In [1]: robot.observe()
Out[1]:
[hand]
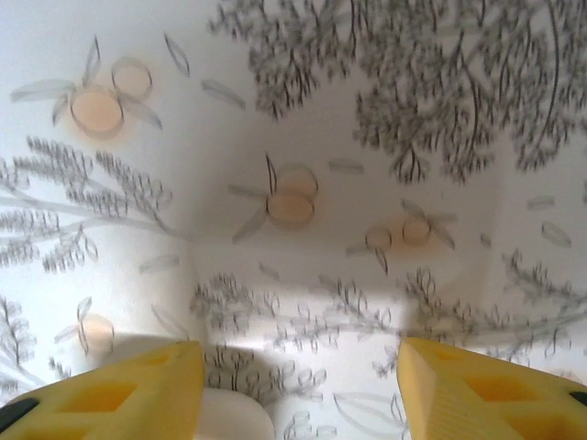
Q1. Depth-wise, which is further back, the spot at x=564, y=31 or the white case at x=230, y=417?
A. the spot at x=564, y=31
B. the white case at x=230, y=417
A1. B. the white case at x=230, y=417

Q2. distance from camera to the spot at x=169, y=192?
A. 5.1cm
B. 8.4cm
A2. B. 8.4cm

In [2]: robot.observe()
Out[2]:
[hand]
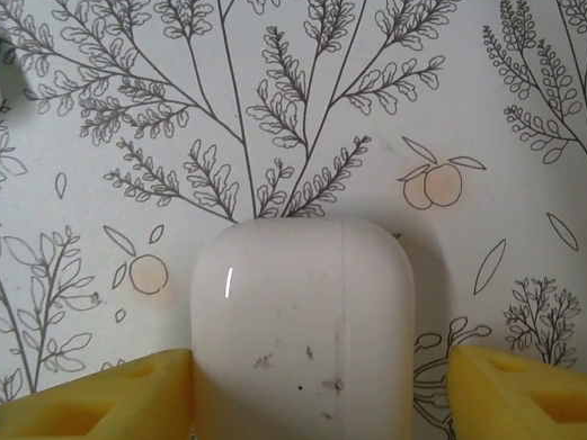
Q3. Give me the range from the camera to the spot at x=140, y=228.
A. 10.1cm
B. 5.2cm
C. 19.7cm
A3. A. 10.1cm

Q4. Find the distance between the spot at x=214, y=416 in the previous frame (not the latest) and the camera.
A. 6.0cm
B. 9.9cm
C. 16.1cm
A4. B. 9.9cm

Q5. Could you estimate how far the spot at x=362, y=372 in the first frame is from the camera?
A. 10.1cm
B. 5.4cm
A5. A. 10.1cm

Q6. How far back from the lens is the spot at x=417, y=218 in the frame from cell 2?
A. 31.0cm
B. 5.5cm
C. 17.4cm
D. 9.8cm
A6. D. 9.8cm

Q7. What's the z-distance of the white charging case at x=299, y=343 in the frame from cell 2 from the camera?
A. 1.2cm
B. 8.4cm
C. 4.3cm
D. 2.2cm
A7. B. 8.4cm

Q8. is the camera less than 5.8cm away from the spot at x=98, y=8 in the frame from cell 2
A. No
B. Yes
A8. A. No

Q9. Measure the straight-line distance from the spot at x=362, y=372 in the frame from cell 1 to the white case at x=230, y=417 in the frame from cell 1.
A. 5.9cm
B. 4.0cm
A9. B. 4.0cm

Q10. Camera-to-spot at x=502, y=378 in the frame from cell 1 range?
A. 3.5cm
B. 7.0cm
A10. B. 7.0cm

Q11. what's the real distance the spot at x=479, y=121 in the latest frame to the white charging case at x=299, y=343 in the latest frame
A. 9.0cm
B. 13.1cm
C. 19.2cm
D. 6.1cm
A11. D. 6.1cm

